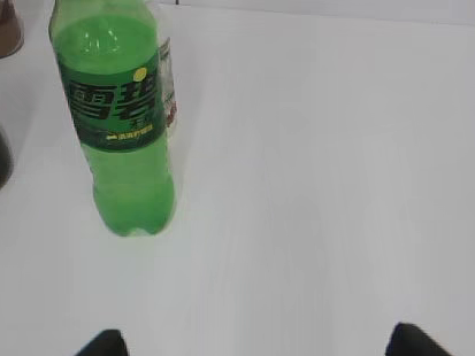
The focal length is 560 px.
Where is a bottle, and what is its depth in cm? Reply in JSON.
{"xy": [105, 39], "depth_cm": 27.2}
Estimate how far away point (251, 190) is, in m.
0.444
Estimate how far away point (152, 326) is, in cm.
36.5
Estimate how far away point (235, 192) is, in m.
0.441
